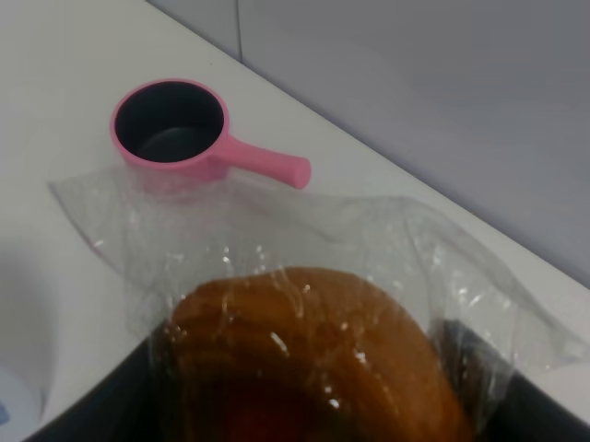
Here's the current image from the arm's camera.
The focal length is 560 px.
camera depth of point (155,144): 0.455 metres
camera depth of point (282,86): 0.528 metres
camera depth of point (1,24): 0.560 metres
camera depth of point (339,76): 0.463 metres
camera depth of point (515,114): 0.365 metres
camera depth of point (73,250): 0.419 metres
